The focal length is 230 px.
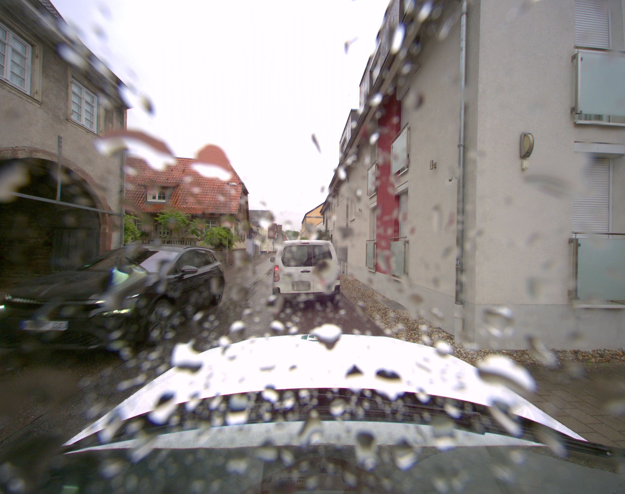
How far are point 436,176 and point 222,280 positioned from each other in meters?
6.09

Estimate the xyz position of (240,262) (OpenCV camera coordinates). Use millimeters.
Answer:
(-7590, 1683, 23353)

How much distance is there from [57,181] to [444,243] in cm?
1222

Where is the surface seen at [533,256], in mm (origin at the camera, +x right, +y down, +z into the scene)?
(3475, 167, 3746)

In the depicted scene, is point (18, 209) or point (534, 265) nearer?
point (534, 265)

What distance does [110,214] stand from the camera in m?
8.50

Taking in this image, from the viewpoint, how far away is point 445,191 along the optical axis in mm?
4424

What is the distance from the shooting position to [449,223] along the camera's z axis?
14.1ft

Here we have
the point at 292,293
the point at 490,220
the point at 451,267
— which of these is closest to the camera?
the point at 490,220

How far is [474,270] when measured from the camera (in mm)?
3694

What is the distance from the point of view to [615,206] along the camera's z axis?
3893 millimetres

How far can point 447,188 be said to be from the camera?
171 inches

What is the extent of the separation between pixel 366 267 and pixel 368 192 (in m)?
3.03

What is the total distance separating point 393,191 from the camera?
6967 mm

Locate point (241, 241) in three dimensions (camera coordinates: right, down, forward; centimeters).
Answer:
(-776, -45, 2410)

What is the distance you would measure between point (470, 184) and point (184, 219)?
519 inches

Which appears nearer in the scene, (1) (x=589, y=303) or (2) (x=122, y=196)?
(1) (x=589, y=303)

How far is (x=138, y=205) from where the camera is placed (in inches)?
714

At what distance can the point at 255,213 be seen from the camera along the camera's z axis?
58211 millimetres

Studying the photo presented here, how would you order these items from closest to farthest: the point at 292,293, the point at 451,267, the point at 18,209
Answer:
the point at 451,267
the point at 292,293
the point at 18,209

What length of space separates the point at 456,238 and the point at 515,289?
116cm

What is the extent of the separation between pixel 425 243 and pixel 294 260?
121 inches

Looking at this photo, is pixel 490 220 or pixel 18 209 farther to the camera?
pixel 18 209
